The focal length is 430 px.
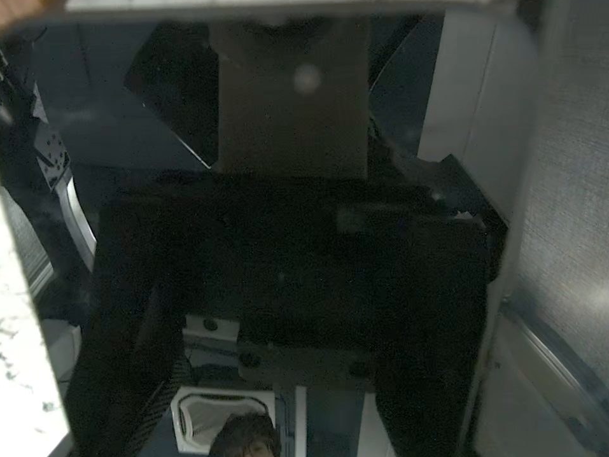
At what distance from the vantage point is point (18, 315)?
0.279 ft

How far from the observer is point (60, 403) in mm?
91

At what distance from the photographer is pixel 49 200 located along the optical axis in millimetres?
77

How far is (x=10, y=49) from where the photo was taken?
6.5cm

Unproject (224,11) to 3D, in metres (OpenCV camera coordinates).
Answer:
(-0.014, -0.034, 0.069)

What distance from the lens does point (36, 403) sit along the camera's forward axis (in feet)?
0.305

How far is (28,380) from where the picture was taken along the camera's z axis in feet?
0.297

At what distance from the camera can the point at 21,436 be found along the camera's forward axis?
0.314 feet

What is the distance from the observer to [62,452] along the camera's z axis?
0.266ft

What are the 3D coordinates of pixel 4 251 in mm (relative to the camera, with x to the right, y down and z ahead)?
(-61, 4, 80)

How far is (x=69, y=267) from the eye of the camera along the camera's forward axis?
0.082 meters

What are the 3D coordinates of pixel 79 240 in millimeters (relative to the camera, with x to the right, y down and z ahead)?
(-44, 2, 80)
